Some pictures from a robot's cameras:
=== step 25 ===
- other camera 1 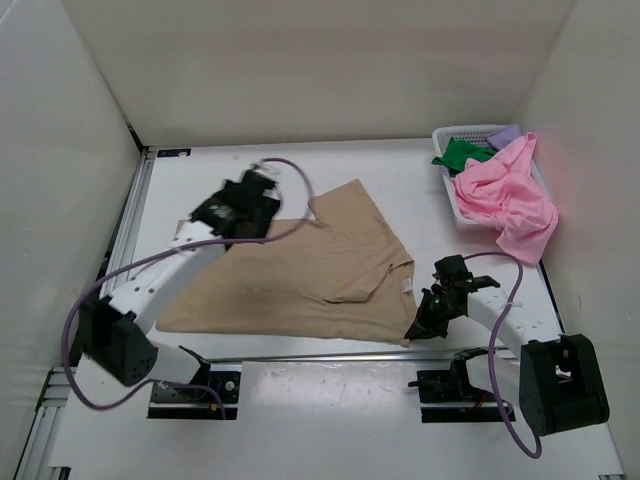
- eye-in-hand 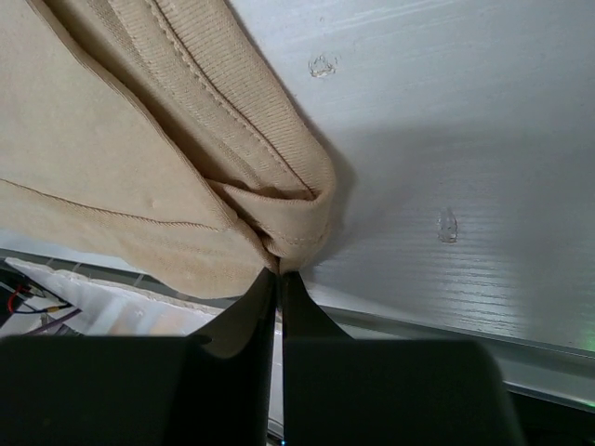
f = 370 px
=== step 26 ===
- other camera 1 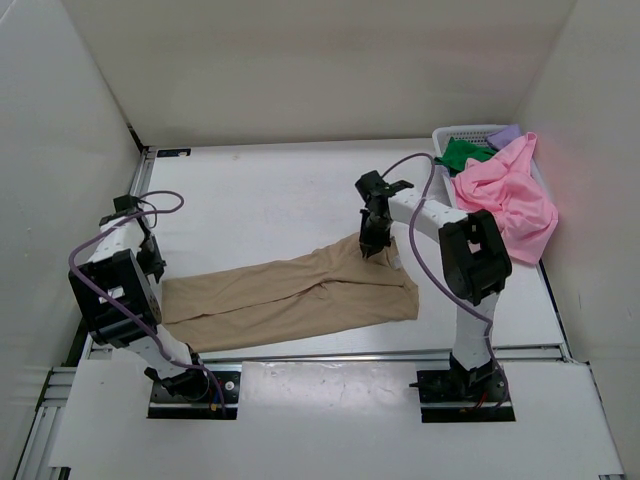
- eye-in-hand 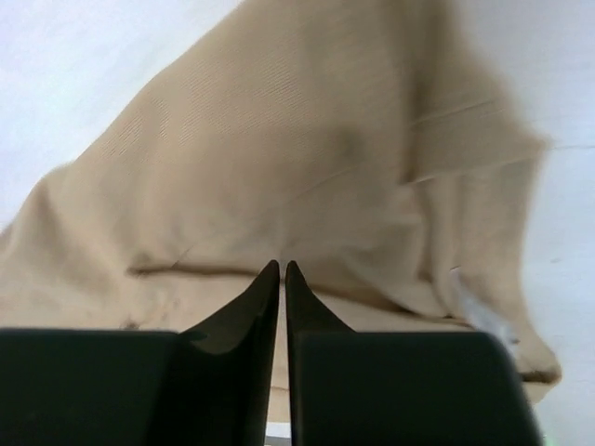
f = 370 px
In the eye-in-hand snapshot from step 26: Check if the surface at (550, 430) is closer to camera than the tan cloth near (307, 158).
No
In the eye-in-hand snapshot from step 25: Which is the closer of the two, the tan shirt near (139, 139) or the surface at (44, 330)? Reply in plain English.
Of the tan shirt near (139, 139) and the surface at (44, 330), the one in front from the camera's view is the tan shirt near (139, 139).
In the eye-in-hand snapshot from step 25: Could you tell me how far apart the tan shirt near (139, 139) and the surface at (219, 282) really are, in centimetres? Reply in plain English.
The 3D distance between the tan shirt near (139, 139) and the surface at (219, 282) comes to 7.7 centimeters.
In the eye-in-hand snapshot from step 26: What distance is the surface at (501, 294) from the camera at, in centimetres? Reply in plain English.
The surface at (501, 294) appears at a camera distance of 15.7 centimeters.
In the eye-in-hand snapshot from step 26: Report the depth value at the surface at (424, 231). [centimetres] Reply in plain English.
In camera coordinates, the surface at (424, 231) has a depth of 13.6 centimeters.
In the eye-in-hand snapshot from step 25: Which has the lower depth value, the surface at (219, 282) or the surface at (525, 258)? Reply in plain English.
Between the surface at (219, 282) and the surface at (525, 258), the one closer to the camera is the surface at (525, 258).
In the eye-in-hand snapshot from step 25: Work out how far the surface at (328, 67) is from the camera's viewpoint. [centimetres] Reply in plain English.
The surface at (328, 67) lies at roughly 7.2 centimeters from the camera.
